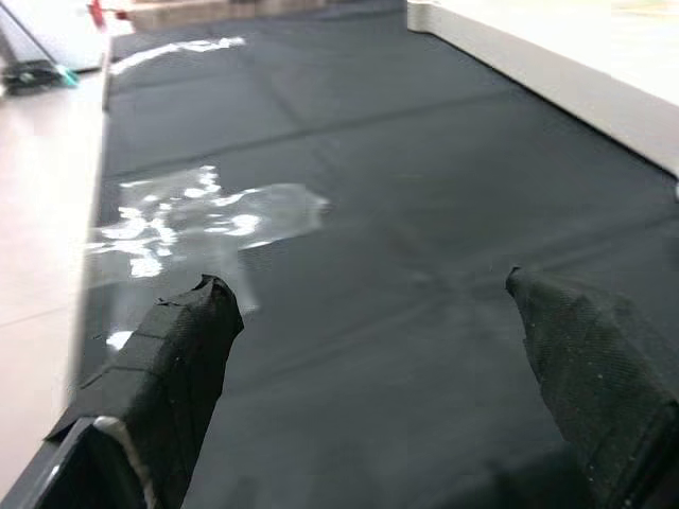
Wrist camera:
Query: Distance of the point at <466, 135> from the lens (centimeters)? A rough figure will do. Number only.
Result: 33
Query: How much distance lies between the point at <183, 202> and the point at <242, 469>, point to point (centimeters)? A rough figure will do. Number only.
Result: 18
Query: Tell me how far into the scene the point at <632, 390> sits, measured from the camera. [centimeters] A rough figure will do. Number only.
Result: 6
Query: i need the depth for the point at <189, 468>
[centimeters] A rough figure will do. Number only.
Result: 8
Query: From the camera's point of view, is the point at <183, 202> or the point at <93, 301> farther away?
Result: point at <183, 202>
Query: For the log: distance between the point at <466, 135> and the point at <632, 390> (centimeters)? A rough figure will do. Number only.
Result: 29
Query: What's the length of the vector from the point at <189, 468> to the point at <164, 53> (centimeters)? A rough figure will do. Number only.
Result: 64
